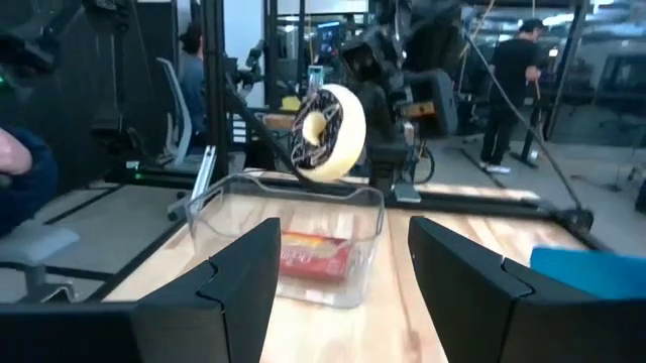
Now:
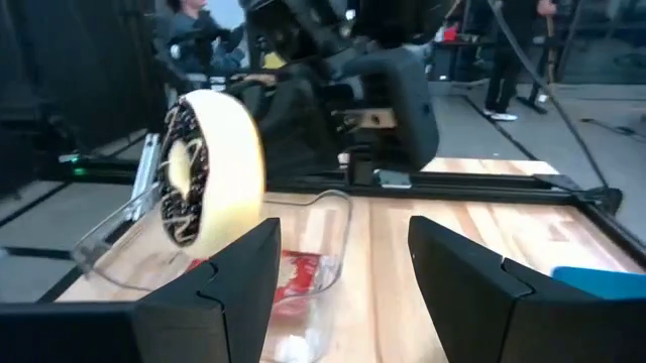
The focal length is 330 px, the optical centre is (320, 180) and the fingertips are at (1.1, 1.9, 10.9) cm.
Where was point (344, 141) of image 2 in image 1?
[397, 126]
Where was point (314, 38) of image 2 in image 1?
[381, 67]
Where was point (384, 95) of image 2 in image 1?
[427, 96]
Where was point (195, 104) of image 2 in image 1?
[332, 90]
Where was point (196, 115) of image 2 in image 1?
[333, 94]
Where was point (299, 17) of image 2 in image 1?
[374, 53]
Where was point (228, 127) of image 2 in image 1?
[349, 102]
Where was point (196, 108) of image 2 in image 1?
[333, 91]
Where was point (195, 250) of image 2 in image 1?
[320, 172]
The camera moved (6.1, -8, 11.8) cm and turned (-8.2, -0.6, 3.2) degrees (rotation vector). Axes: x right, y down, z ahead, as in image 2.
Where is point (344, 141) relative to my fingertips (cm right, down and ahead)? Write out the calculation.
Match in image 1: (397, 126)
Lens distortion: small
Without the rotation = (397, 126) rotated by (8.2, 0.6, -3.2) degrees = (399, 71)
Parallax in y = 71 - 141 = -70 px
Pixels from centre = 71 - 180 = -109 px
Depth = (focal length * move down - pixels from centre * move ahead) / parallax = (330 * (-8) - (-109) * 11.8) / (-70) = (-2640 - (-1286.2)) / (-70) = -1353.8 / (-70) = 19.3 cm
Right of the camera = (x - centre x) * depth / focal length = (344 - 320) * 19.3 / 330 = 1.4 cm
Down from the camera = (y - centre y) * depth / focal length = (141 - 180) * 19.3 / 330 = -2.3 cm
From the fingertips = (right, down, depth) - fingertips = (1.4, -2.3, 19.3) - (1.1, 1.9, 10.9) = (0.3, -4.2, 8.4) cm
Between the fingers? no
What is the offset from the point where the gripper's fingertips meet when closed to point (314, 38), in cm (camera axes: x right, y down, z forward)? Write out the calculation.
Match in image 1: (381, 67)
Lens distortion: small
Without the rotation = (381, 67) rotated by (8.2, 0.6, -3.2) degrees = (380, 7)
Parallax in x = 380 - 314 = 66 px
Pixels from centre = 380 - 320 = 60 px
Depth = (focal length * move right - pixels from centre * move ahead) / parallax = (330 * 6.1 - 60 * 11.8) / 66 = (2013 - 708) / 66 = 1305 / 66 = 19.8 cm
Right of the camera = (x - centre x) * depth / focal length = (314 - 320) * 19.8 / 330 = -0.4 cm
Down from the camera = (y - centre y) * depth / focal length = (38 - 180) * 19.8 / 330 = -8.5 cm
From the fingertips = (right, down, depth) - fingertips = (-0.4, -8.5, 19.8) - (1.1, 1.9, 10.9) = (-1.5, -10.4, 8.9) cm
Between the fingers? no
